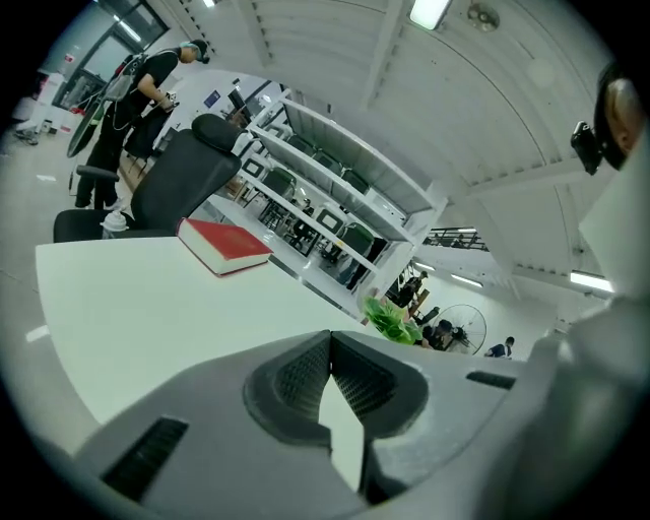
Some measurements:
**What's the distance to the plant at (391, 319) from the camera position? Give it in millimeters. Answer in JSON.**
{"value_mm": 331}

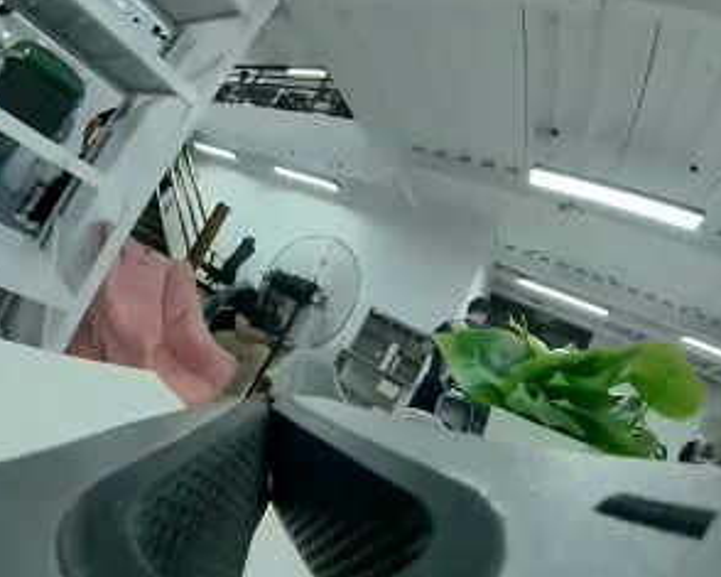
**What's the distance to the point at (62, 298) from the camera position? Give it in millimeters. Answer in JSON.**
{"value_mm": 948}

